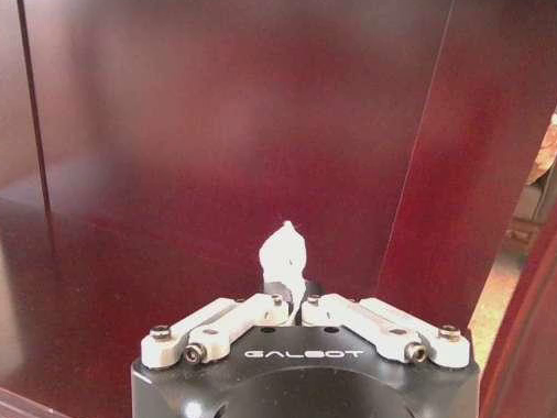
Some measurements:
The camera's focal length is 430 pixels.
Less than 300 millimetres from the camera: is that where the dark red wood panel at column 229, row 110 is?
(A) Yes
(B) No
B
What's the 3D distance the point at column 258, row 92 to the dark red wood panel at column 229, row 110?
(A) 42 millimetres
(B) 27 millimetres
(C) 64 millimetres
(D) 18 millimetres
C
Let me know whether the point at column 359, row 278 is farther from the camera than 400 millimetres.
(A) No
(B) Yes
B
